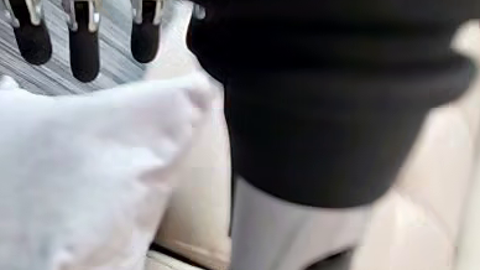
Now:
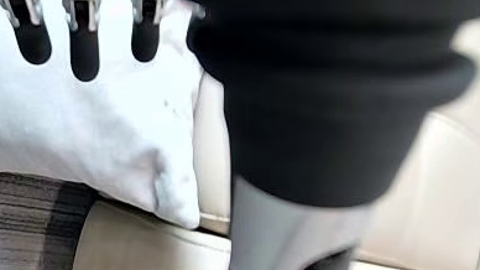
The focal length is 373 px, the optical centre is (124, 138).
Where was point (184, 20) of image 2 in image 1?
hidden
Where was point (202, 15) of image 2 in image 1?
on the gripper
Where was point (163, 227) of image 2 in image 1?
[158, 252]
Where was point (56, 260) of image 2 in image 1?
out of view
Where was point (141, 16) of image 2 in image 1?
on the gripper
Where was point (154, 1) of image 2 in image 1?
on the gripper
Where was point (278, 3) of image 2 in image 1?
on the gripper
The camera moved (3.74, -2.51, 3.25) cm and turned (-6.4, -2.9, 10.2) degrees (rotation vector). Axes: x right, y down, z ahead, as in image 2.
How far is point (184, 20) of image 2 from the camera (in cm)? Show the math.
In image 1: hidden, so can't triangulate
Depth by eye ~ 35.6 cm
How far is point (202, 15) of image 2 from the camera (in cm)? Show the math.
In image 1: it moves with the camera, so can't triangulate
Depth by eye ~ 6.2 cm
